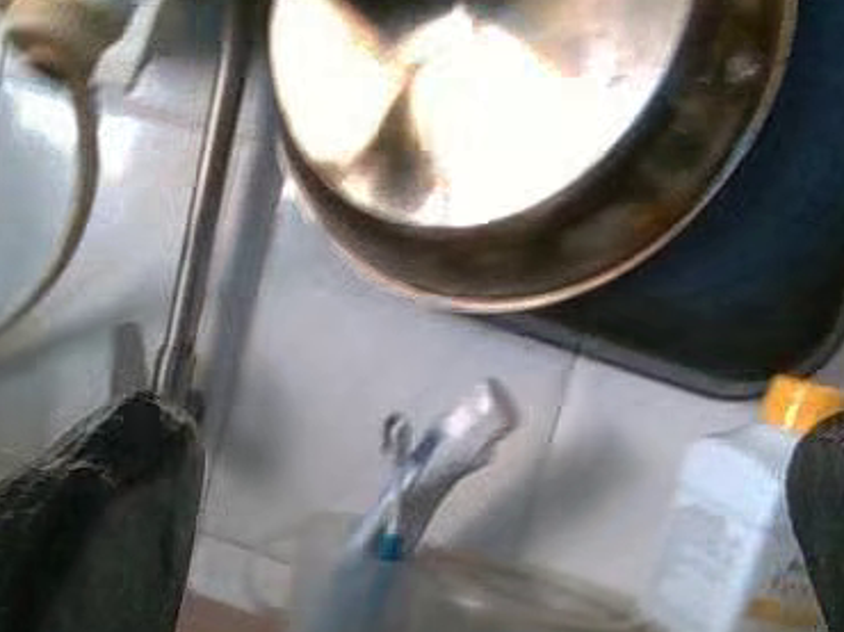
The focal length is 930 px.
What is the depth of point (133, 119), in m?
0.544
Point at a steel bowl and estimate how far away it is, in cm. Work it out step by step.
Location: (518, 96)
Edges: (274, 85), (776, 85)
Span in pixels = 776 - 274 = 502 px
Real span ≈ 24.1 cm
Distance from the camera = focal length × real span / span in pixels = 930 × 24.1 / 502 = 44.6 cm
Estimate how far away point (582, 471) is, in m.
0.522
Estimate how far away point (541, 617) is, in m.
0.420
